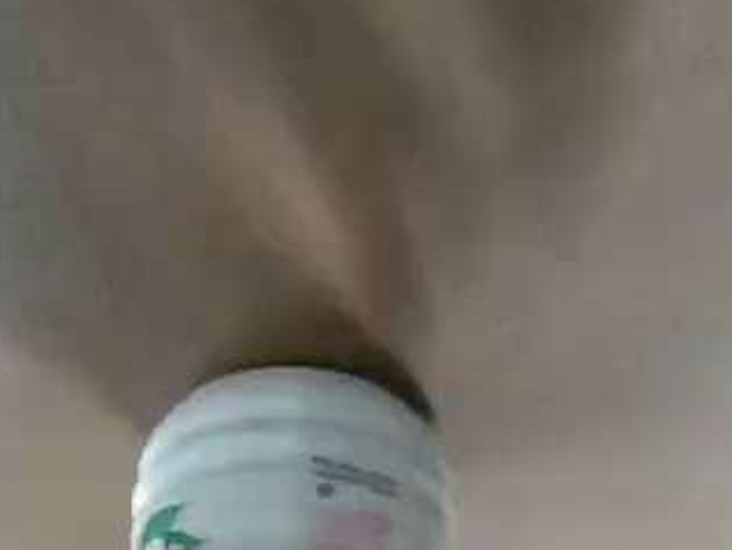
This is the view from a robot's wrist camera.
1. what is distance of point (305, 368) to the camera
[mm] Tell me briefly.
The depth of point (305, 368) is 170 millimeters.
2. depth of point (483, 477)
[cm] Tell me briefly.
Looking through the camera, point (483, 477) is about 20.5 centimeters away.
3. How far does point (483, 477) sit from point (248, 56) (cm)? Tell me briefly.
Taking depth into account, point (248, 56) and point (483, 477) are 11.9 centimeters apart.
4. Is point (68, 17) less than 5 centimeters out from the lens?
no
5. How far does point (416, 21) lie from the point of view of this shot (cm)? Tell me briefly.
The range from the camera to point (416, 21) is 12.0 centimeters.
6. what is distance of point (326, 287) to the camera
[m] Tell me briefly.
The camera is separated from point (326, 287) by 0.159 meters.
